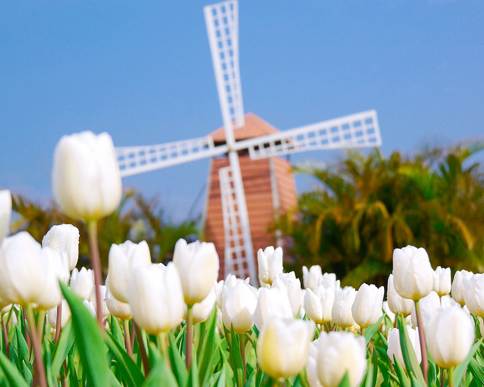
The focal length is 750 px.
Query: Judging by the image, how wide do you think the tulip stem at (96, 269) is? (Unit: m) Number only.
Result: 0.006
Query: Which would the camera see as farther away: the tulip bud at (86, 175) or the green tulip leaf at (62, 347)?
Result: green tulip leaf
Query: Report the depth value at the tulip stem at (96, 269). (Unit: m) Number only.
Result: 0.564
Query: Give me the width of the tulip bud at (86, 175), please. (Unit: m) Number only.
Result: 0.052
